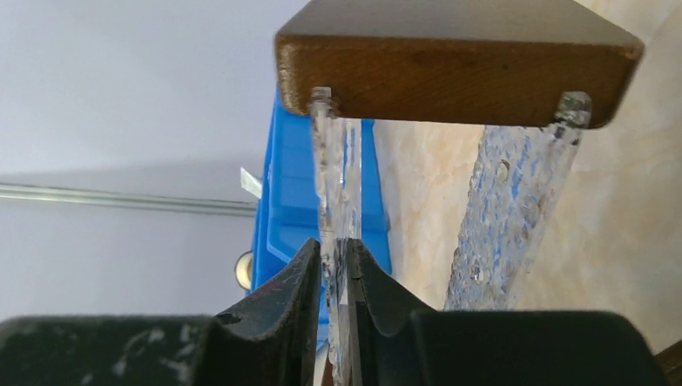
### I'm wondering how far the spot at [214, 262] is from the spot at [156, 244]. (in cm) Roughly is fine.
15

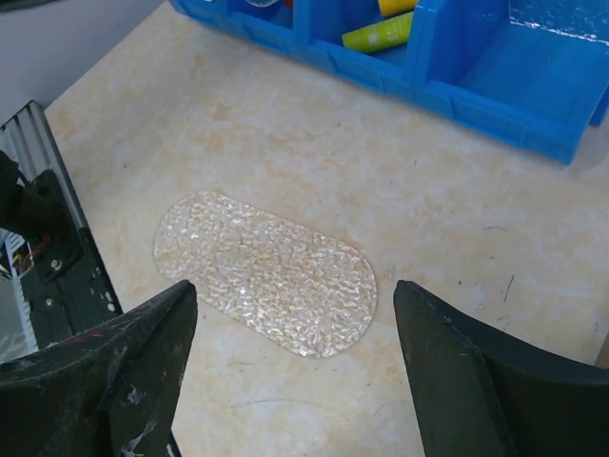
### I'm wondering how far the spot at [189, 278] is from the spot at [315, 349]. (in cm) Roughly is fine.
18

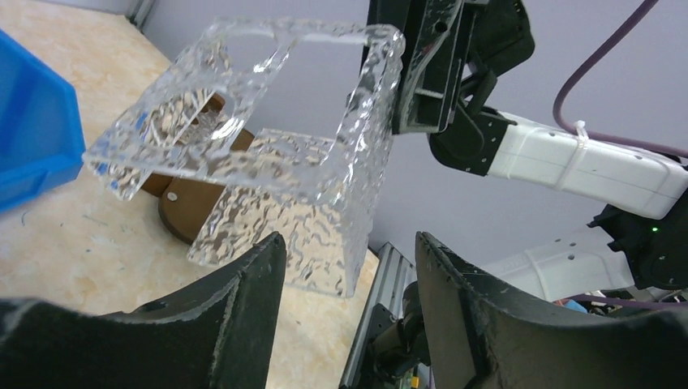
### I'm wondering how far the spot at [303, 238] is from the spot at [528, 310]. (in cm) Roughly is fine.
12

